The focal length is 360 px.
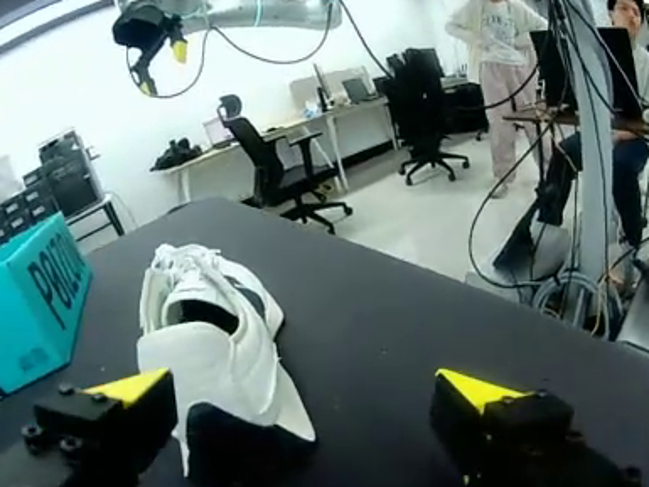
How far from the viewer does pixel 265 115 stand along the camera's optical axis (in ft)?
10.667

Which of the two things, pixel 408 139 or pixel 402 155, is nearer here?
pixel 408 139

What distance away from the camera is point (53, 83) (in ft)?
7.023

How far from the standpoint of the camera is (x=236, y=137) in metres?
2.174

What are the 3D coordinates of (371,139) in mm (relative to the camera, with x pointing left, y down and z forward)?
(-546, -1187, 3909)

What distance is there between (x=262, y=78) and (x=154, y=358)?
3.454m

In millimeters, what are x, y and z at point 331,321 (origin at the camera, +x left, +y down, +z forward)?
(-7, 72, 326)

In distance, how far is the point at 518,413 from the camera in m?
0.065

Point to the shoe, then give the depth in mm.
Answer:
(214, 373), 164 mm

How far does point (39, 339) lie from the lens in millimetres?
324

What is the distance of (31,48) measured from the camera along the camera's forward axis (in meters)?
1.917

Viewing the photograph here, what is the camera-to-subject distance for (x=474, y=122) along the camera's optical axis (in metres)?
3.917

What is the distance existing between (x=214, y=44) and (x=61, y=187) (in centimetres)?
186.7

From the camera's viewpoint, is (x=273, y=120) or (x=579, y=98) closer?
(x=579, y=98)

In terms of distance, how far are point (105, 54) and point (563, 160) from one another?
330.9 cm

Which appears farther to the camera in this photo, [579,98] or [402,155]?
[402,155]

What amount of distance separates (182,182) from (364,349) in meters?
2.908

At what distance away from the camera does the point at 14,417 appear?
10.39 inches
